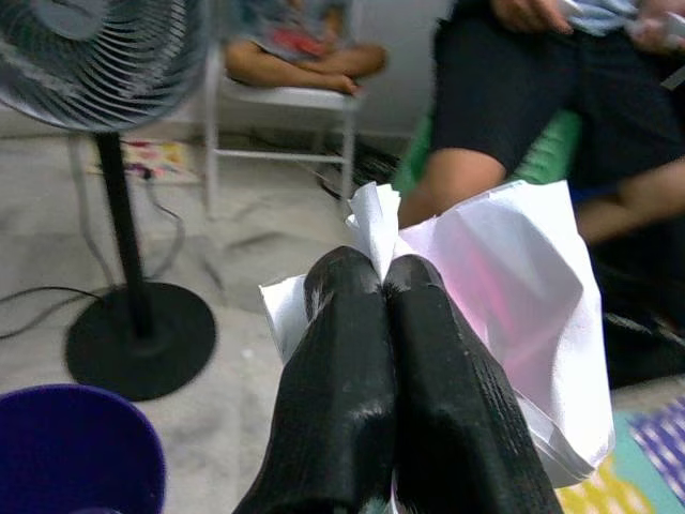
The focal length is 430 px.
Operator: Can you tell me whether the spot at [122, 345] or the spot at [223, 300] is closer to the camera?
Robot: The spot at [122, 345], it seems.
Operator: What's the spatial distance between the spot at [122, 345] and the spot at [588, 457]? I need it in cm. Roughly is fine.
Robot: Just about 95 cm.
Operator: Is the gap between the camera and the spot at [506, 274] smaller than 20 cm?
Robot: Yes.
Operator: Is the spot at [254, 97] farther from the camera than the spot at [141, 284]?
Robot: Yes.
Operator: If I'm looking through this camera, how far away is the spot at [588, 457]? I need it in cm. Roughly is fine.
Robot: Looks like 8 cm.
